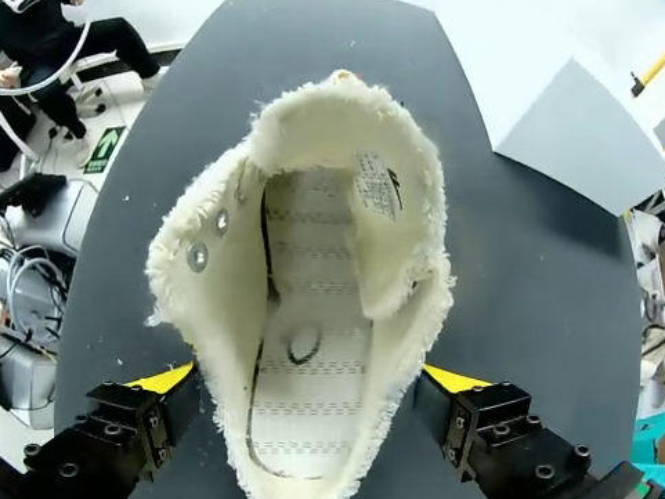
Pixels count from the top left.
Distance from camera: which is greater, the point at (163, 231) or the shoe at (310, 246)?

the shoe at (310, 246)

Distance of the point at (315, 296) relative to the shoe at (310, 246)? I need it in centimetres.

about 3.3 centimetres

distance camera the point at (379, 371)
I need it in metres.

about 0.108 metres

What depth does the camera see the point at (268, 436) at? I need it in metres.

about 0.136 metres

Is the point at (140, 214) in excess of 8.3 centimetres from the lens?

yes

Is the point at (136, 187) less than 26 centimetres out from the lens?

yes

